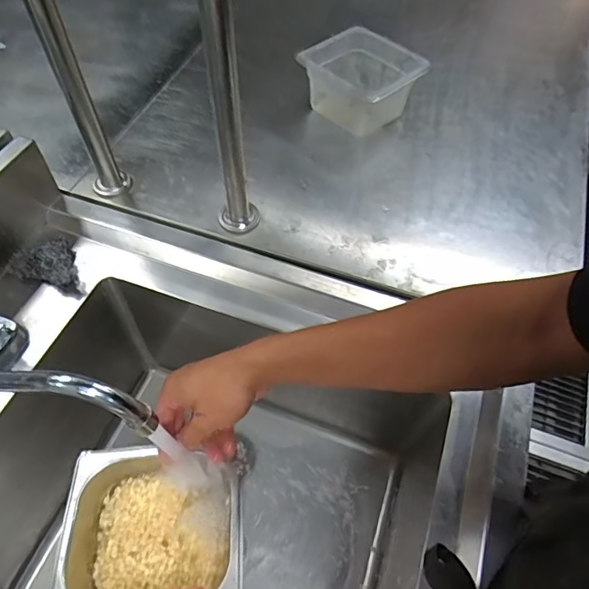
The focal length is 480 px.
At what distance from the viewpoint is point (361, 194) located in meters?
0.727

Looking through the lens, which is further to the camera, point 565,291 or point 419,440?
point 419,440

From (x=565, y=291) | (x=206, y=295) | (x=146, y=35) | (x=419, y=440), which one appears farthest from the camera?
(x=146, y=35)

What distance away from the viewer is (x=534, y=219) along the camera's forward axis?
0.699m

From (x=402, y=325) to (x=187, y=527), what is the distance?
300 mm

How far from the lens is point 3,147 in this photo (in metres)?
0.623

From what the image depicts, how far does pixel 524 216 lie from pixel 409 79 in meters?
0.265

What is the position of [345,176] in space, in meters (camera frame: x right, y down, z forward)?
(0.078, -0.184, 0.749)

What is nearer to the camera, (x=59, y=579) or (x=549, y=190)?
(x=59, y=579)

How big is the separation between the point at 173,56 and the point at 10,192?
45.8 centimetres

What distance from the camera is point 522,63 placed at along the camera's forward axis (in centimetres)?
91.3

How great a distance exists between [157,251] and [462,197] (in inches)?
17.94

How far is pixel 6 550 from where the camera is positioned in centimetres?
68.8

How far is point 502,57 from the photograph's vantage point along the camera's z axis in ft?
3.162

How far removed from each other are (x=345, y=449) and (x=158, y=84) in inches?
29.34

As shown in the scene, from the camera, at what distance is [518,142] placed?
0.783 meters

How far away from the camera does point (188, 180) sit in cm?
73.6

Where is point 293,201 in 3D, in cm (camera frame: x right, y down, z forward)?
(-0.2, -14.4, 73.4)

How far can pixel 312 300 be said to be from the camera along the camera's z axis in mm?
643

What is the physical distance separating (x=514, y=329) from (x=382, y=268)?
0.304 metres

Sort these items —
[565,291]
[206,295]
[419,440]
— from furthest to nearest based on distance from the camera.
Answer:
1. [419,440]
2. [206,295]
3. [565,291]

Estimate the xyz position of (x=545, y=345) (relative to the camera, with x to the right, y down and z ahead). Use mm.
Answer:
(189, 39, 364)

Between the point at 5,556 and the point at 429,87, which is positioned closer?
the point at 5,556
